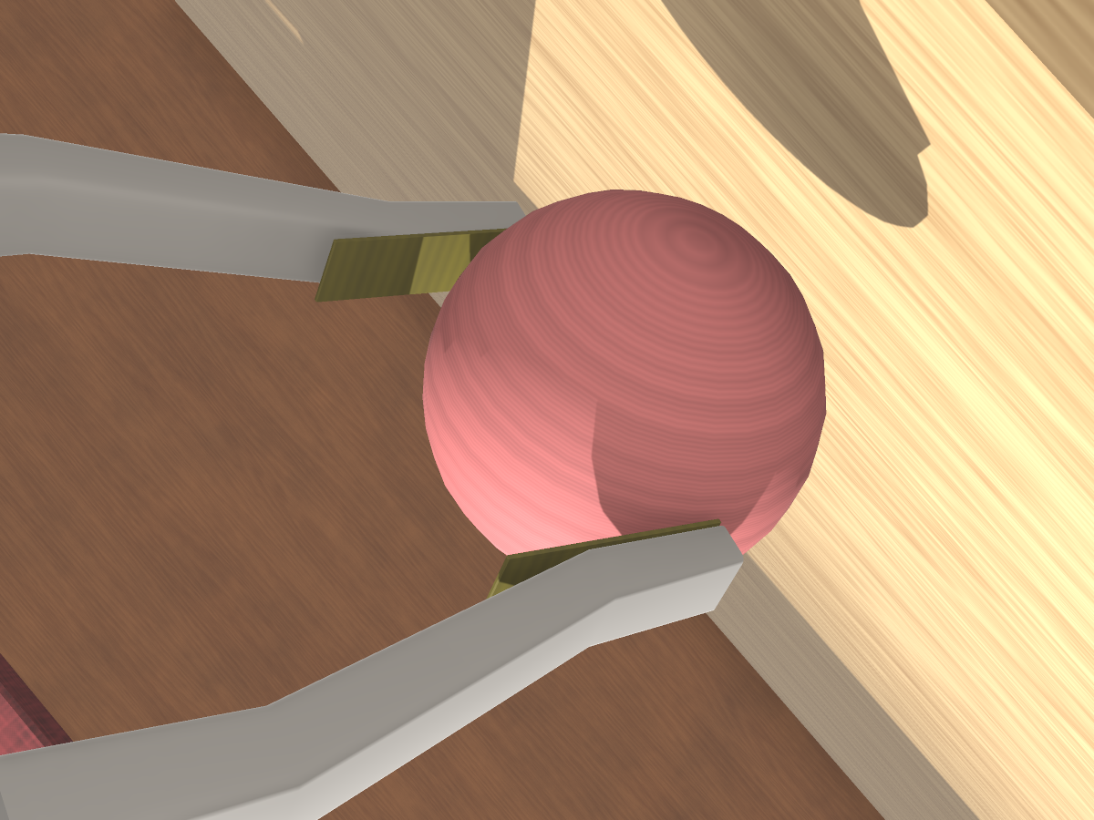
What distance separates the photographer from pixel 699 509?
0.28 m

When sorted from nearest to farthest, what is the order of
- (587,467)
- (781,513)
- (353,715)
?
1. (353,715)
2. (587,467)
3. (781,513)

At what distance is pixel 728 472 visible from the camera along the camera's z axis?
27.8 centimetres

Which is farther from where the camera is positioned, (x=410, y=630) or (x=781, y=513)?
(x=410, y=630)

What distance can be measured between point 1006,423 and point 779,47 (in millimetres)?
92

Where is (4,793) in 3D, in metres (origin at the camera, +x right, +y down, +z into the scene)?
(-0.061, 0.043, 0.205)

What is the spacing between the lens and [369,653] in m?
1.46

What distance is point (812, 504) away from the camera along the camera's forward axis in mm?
614

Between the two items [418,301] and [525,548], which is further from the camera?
[418,301]

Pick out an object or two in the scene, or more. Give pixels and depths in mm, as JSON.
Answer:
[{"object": "ball", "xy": [623, 376], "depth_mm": 271}]

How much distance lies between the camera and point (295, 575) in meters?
1.47

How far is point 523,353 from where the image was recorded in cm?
27.6

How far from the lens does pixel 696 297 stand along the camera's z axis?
276 mm

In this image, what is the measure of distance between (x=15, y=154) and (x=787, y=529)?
0.47m

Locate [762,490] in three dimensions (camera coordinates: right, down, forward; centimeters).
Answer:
(3.3, 1.3, 28.4)

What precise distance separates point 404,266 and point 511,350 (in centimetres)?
3.9

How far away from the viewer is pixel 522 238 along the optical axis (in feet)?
0.95

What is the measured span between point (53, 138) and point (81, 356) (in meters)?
0.18
